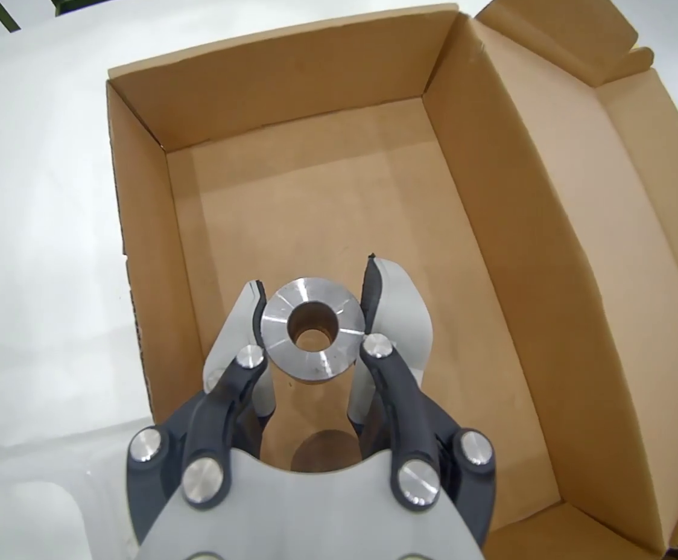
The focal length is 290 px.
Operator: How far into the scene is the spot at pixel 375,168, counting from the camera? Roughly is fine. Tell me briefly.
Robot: Depth: 21 centimeters.
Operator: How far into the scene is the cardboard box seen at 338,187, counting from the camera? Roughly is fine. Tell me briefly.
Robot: Depth: 21 centimeters.
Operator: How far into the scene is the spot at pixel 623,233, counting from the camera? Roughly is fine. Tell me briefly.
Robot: Depth: 17 centimeters.
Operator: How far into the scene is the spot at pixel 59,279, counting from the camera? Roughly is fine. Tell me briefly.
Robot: Depth: 18 centimeters.
